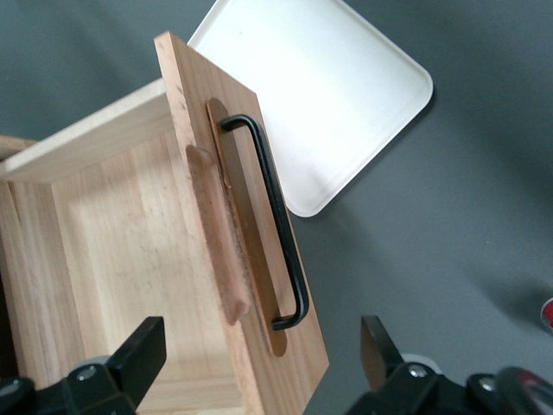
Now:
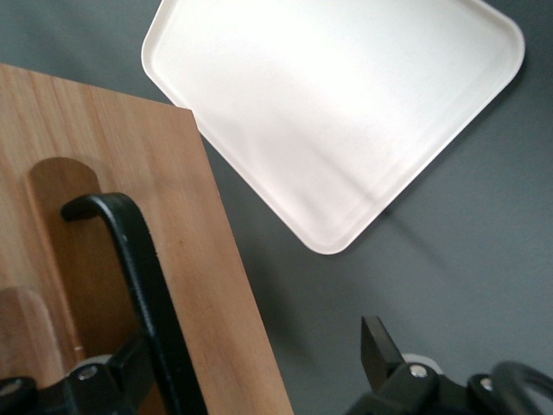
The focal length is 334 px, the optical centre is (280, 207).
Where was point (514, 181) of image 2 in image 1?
[427, 169]
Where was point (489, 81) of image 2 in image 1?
[414, 106]
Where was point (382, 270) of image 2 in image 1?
[342, 229]
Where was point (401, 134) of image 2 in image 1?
[359, 136]
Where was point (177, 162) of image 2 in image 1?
hidden
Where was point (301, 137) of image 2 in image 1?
[291, 134]
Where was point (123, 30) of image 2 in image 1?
hidden
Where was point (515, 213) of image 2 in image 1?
[427, 190]
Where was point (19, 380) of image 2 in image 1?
on the gripper
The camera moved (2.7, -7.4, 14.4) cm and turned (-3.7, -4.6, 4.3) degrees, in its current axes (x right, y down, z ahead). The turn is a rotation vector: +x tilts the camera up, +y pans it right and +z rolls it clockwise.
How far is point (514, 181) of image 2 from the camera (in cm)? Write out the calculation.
In image 1: (427, 169)
Lens distortion: small
Corrected for the turn = (427, 169) rotated by (3.7, 4.6, -4.3) degrees = (458, 132)
Parallax in x = 458 - 514 = -56 px
Pixels from centre = 458 - 280 = 178 px
Depth = (focal length × move right - pixels from centre × move ahead) / parallax = (334 × 2.7 - 178 × 14.4) / (-56) = (901.8 - 2563.2) / (-56) = -1661.4 / (-56) = 29.7 cm
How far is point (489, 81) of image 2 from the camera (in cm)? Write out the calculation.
In image 1: (414, 106)
Lens distortion: small
Corrected for the turn = (414, 106) rotated by (3.7, 4.6, -4.3) degrees = (440, 66)
Parallax in x = 440 - 489 = -49 px
Pixels from centre = 440 - 280 = 160 px
Depth = (focal length × move right - pixels from centre × move ahead) / parallax = (334 × 2.7 - 160 × 14.4) / (-49) = (901.8 - 2304) / (-49) = -1402.2 / (-49) = 28.6 cm
